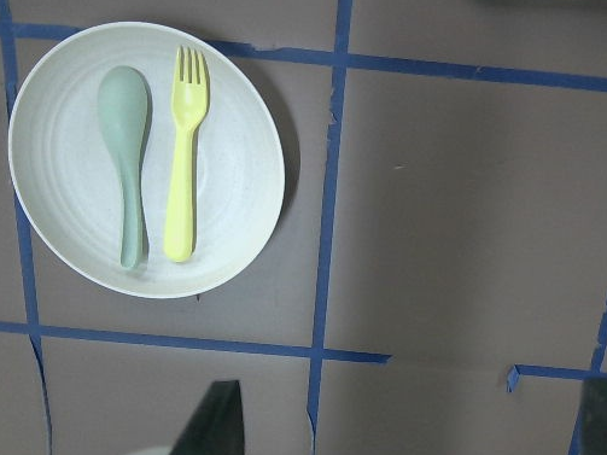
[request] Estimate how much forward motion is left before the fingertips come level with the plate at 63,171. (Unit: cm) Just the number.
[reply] 28.6
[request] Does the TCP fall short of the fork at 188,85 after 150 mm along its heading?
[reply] yes
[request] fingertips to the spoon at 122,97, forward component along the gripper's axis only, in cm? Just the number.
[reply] 27.6
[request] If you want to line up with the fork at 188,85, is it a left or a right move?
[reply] left
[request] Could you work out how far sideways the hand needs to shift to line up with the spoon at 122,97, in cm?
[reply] left: 19.9
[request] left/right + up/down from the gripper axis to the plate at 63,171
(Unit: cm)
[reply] left: 25.5, then up: 4.4
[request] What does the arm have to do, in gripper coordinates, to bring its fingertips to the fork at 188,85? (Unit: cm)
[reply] left: 14.7, then up: 10.7, then forward: 26.8
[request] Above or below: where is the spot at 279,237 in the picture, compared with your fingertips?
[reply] above
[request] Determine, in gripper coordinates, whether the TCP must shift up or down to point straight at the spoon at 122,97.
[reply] up
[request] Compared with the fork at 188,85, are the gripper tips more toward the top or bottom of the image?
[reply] bottom
